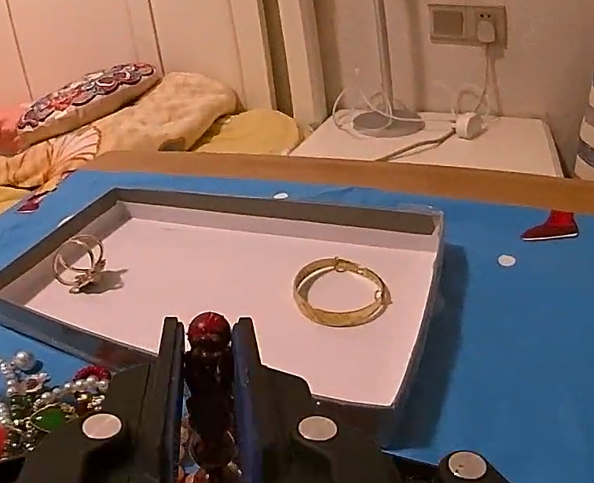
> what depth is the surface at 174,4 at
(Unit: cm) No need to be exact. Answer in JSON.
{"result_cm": 111}
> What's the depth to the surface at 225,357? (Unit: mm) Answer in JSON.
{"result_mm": 101}
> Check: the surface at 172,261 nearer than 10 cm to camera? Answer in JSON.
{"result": false}
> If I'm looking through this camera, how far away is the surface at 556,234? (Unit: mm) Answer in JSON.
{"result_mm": 339}
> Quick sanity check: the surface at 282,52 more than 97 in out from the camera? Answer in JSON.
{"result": false}
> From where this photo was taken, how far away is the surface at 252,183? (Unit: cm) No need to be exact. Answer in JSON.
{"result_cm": 45}
